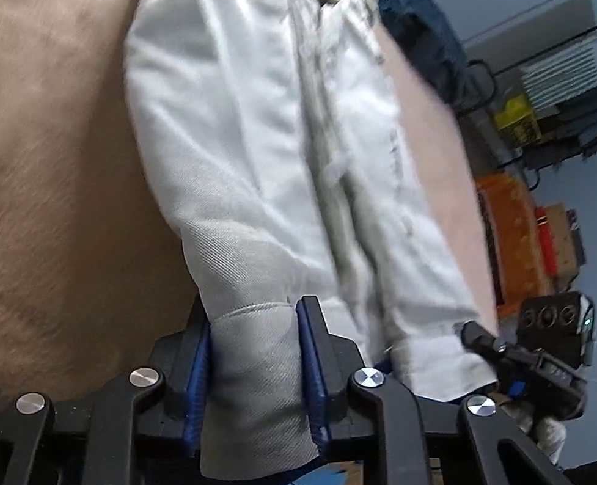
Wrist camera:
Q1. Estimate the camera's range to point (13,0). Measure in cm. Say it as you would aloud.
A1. thirteen centimetres

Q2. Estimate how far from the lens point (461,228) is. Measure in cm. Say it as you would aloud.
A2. fifty-five centimetres

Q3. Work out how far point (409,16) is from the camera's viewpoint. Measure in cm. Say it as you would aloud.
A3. fifty-seven centimetres

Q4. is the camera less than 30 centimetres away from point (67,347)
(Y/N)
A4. Y

